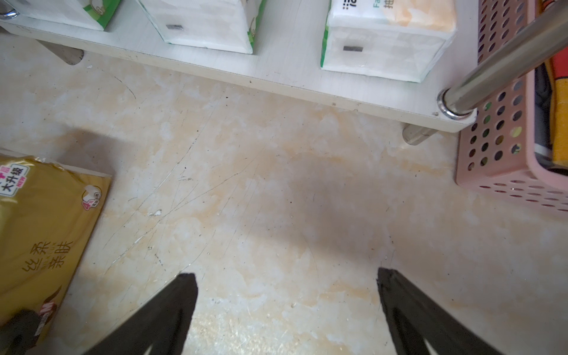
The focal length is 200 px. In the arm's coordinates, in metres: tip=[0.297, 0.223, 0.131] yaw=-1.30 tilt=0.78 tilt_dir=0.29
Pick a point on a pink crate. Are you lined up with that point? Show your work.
Pink crate: at (500, 169)
Going straight down, the gripper lands at: (289, 264)
Error right in the image ≈ 0.186 m
Error up in the image ≈ 0.078 m
Image right, in the arm's axes = (cos(yaw), sin(yaw)) = (cos(-1.30), sin(-1.30)) = (0.267, -0.964)
Image up, in the arm's axes = (-sin(yaw), cos(yaw)) = (0.964, 0.267)
Move = error right * image right + error up * image up = 0.186 * (0.267, -0.964) + 0.078 * (0.964, 0.267) = (0.125, -0.158) m
Target = tip + move = (0.297, 0.223) + (0.125, -0.158) = (0.422, 0.065) m
Length of the move = sqrt(0.125^2 + (-0.158)^2) = 0.201 m
Lined up (within 0.02 m)? 0.201 >= 0.02, so no
